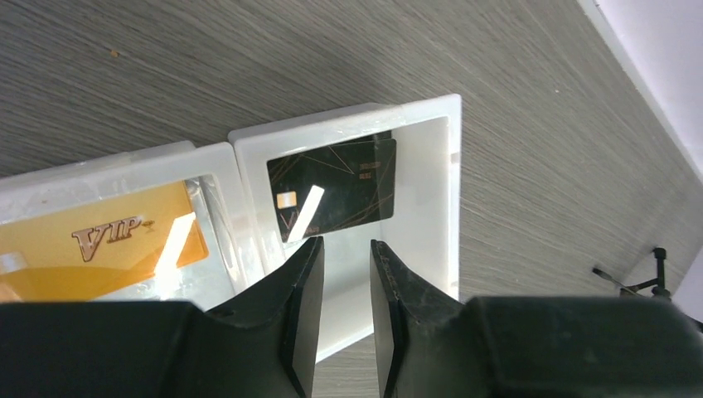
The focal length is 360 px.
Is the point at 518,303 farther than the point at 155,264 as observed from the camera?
No

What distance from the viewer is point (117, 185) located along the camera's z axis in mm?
124

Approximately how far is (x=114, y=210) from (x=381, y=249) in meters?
0.125

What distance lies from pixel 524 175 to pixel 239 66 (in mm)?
294

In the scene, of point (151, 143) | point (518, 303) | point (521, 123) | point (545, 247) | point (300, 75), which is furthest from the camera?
point (545, 247)

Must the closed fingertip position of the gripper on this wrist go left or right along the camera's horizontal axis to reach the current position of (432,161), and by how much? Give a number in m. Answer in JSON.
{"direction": "right", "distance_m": 0.050}

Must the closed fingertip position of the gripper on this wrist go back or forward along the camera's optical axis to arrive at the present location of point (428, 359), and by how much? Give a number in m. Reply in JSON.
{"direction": "back", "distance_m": 0.098}

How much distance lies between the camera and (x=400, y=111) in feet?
0.571

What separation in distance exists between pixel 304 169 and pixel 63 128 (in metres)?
0.120

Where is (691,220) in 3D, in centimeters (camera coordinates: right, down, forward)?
(62.4, 3.9, 64.9)

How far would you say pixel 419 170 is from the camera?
0.220 m

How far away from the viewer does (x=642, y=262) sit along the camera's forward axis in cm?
59.9

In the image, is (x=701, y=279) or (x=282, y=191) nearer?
(x=282, y=191)

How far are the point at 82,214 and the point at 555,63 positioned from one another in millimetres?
381

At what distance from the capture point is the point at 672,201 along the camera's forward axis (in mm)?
577

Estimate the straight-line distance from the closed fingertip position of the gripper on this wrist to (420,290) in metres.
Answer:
0.064

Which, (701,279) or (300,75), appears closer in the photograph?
(300,75)

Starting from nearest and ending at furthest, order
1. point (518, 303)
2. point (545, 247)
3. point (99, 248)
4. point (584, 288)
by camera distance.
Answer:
point (518, 303) < point (99, 248) < point (545, 247) < point (584, 288)

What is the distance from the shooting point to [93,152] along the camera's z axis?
0.183 metres

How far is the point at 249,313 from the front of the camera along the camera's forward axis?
0.237ft

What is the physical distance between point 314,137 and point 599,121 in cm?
39.0

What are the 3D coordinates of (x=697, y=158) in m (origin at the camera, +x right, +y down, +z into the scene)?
(0.543, -0.064, 0.556)

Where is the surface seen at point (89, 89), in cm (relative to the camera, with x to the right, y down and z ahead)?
(-12.9, -5.5, 17.5)

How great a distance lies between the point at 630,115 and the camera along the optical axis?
42.8cm

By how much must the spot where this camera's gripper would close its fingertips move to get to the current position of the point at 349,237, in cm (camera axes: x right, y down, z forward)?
(0.2, 1.1, 12.8)

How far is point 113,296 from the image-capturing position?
0.177 m

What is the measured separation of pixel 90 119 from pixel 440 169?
0.610ft
